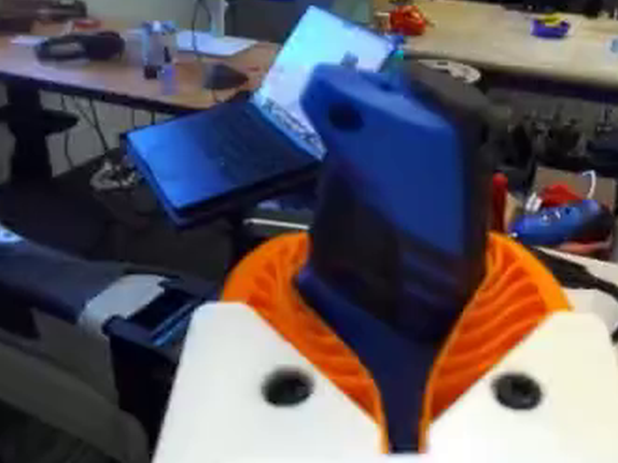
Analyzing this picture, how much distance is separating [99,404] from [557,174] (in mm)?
951

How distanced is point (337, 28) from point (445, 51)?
1.083 meters

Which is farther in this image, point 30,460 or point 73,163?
point 73,163

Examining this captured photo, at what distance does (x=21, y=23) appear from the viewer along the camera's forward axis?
2.276m

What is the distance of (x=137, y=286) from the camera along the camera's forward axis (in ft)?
1.402

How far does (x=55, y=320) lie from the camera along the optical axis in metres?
0.426

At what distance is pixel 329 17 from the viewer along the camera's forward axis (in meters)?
1.179

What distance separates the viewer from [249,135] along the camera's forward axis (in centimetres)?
117.2

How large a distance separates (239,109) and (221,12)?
93.1 cm

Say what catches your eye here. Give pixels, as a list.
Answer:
- screwdriver (393, 226)

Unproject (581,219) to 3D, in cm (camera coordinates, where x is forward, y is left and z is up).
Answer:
(103.7, -42.8, 1.9)

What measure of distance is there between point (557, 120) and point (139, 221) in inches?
71.58

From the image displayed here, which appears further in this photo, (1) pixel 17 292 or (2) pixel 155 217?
(2) pixel 155 217

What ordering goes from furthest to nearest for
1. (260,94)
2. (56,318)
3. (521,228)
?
1. (260,94)
2. (521,228)
3. (56,318)

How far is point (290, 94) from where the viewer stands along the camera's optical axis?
3.953 ft

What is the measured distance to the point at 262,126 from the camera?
121.1 cm

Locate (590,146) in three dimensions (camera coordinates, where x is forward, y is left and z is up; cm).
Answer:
(269.9, -116.1, 34.9)

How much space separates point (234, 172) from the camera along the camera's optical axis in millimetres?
1055
